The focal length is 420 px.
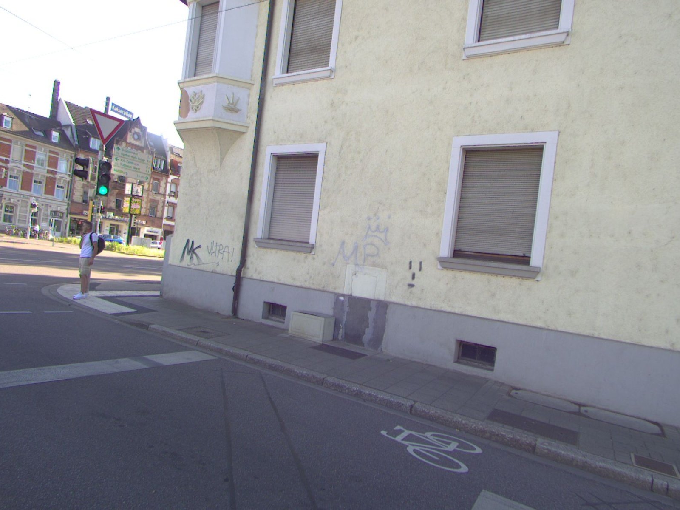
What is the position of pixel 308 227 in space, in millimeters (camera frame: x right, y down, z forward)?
(-624, -532, 8455)

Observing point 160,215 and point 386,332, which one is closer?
point 386,332

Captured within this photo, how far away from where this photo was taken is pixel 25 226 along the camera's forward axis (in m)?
50.6

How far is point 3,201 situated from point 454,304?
58812 mm

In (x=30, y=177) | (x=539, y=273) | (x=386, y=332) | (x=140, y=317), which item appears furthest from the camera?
(x=30, y=177)

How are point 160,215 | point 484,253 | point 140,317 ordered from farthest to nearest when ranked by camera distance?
point 160,215 → point 140,317 → point 484,253

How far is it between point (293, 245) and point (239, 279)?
60.3 inches

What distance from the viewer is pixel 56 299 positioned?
30.3 ft

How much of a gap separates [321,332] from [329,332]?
203 millimetres

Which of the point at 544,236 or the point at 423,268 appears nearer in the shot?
the point at 544,236

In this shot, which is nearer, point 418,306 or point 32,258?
point 418,306

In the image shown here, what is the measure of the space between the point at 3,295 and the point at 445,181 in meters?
9.19

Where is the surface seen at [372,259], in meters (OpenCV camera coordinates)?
(0.59, 0.09, 7.49)

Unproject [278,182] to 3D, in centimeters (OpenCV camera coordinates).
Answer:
(-131, -149, 895)

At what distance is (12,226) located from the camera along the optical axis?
49.4m

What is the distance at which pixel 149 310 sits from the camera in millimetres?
8994

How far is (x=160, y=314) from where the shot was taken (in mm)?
8572

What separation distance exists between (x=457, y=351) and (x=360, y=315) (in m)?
1.77

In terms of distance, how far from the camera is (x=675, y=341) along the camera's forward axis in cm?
522

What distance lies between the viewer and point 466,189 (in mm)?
6862

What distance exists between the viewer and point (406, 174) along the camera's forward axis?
7.27m

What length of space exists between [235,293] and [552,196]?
618cm

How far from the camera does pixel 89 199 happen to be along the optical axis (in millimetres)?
56810
